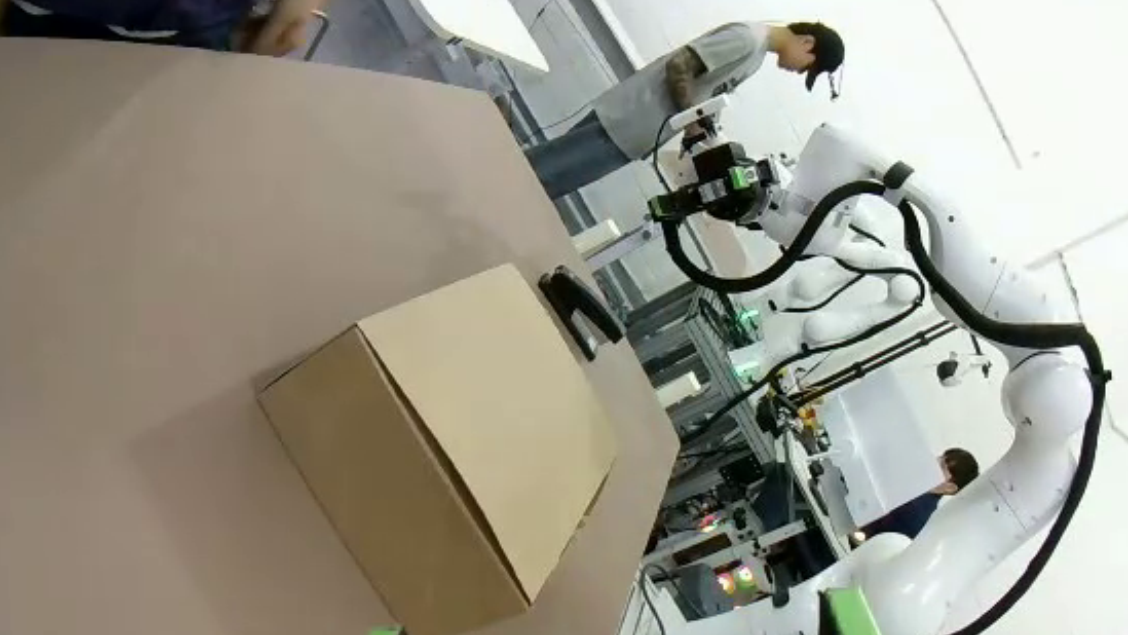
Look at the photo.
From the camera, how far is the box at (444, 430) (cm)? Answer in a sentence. The box at (444, 430) is at a depth of 39.2 centimetres.
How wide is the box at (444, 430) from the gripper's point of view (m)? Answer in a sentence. Edge to edge, the box at (444, 430) spans 0.176 metres.
